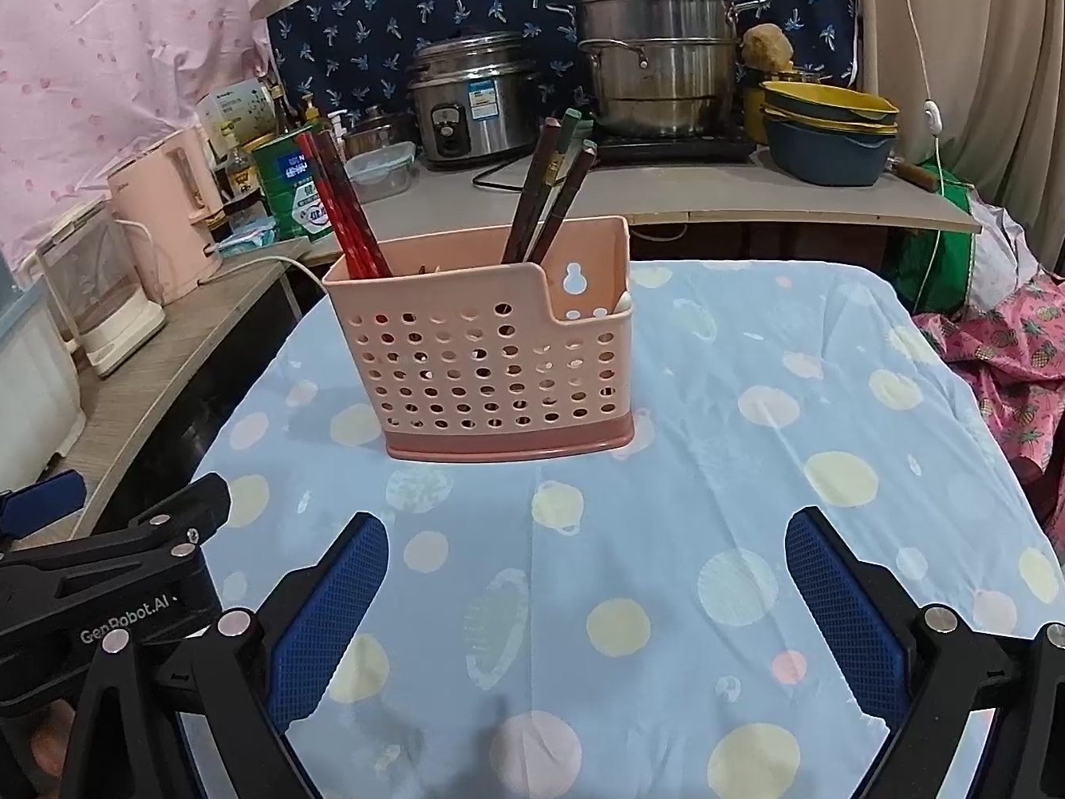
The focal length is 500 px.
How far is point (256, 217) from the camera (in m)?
0.754
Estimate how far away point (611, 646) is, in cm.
23.4
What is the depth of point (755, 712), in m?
0.196
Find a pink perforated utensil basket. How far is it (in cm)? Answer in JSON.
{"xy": [480, 359], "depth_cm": 29.1}
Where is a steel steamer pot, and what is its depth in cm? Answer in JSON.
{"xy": [657, 17], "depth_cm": 61.0}
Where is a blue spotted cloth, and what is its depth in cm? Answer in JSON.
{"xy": [586, 676], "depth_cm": 22.2}
